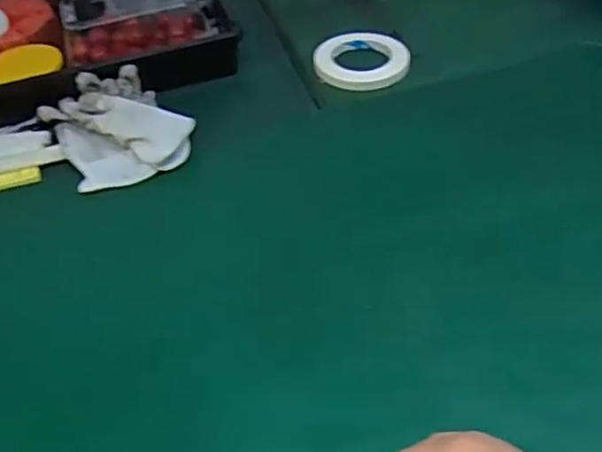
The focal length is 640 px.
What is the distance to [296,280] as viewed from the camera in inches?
22.82

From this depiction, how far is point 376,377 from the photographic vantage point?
0.534 meters

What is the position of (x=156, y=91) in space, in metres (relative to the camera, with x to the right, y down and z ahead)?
(-0.183, -0.170, 0.813)

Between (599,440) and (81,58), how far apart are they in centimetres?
69.9

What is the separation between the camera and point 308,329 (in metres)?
0.562

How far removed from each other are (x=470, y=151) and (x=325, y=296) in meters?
0.188

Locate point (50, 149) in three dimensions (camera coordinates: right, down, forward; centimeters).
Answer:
(-28.5, -8.7, 72.9)

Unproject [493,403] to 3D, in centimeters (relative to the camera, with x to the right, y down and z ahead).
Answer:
(14.8, 13.6, 49.2)

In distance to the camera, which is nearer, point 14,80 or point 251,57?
point 14,80

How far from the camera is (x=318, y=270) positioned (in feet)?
1.908

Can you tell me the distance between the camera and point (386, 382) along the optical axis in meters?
0.529

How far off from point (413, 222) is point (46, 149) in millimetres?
427

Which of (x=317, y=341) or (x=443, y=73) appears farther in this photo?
(x=443, y=73)

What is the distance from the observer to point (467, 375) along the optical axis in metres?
0.511

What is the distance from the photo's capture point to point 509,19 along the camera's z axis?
0.850 m

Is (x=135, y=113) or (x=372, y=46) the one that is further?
(x=372, y=46)

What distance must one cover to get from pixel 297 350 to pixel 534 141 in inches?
11.08

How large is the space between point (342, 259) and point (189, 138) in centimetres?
24.4

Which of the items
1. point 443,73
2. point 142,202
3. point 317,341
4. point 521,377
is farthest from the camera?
point 443,73

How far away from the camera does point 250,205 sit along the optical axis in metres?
0.627

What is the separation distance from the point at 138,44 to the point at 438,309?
0.516m

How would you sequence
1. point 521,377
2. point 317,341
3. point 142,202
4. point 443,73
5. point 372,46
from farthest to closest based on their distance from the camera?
point 372,46
point 443,73
point 142,202
point 317,341
point 521,377

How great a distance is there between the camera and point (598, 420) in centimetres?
46.7
